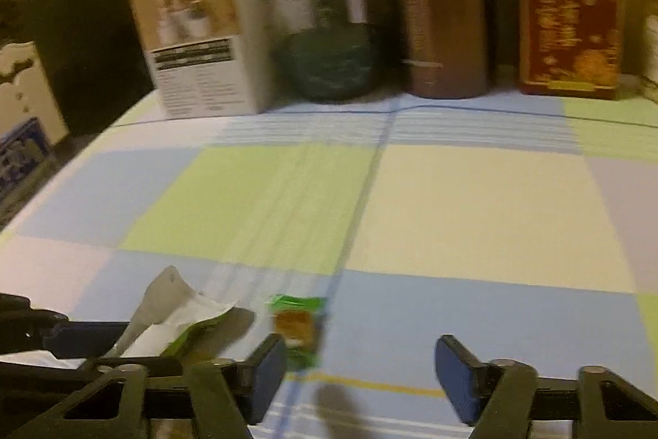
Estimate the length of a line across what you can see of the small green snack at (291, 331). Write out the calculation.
Real size ≈ 2.3 cm
Opposite edges: (273, 330), (318, 333)
Size in the image = √((318 − 273)² + (333 − 330)²) = 45 px
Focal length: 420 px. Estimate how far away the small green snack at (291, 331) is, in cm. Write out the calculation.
Depth = focal length × real size / size in the image = 420 × 2.3 / 45 = 21.5 cm
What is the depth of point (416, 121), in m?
0.373
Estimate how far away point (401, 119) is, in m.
0.380
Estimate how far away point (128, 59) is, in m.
0.607
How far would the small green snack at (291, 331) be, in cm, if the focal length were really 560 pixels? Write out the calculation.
Depth = focal length × real size / size in the image = 560 × 2.3 / 45 = 28.6 cm
